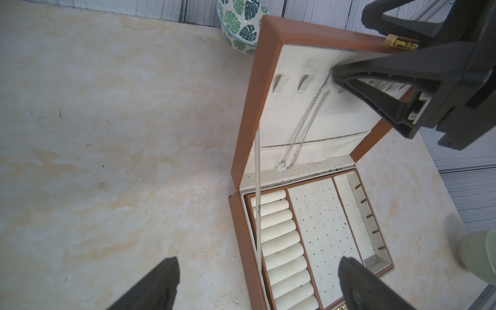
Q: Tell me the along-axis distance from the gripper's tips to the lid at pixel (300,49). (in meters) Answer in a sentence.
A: The forward distance from the fingertips along the tool axis to the lid at pixel (300,49) is 0.061 meters.
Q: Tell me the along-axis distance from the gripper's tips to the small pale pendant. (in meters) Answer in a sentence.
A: The forward distance from the fingertips along the tool axis to the small pale pendant is 0.151 meters.
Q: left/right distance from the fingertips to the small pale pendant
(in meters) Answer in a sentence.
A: For the fingers to line up with the small pale pendant, the hand should shift 0.039 meters right.
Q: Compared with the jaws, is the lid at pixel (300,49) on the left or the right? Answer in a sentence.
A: Horizontally, the lid at pixel (300,49) is offset from the gripper to the right.
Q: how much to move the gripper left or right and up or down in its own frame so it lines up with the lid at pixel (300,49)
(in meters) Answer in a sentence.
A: To center the lid at pixel (300,49) on the tool axis, the gripper moves 0.029 meters right and 0.098 meters up.
